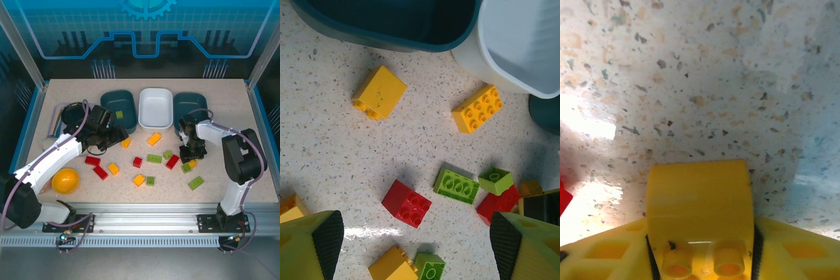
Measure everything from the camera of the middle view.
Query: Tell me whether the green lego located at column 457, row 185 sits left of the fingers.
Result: nope
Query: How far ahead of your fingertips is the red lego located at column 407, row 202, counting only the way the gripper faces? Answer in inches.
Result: Estimated 4.1 inches.
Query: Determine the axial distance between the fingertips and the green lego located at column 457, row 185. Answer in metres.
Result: Still 0.167 metres.
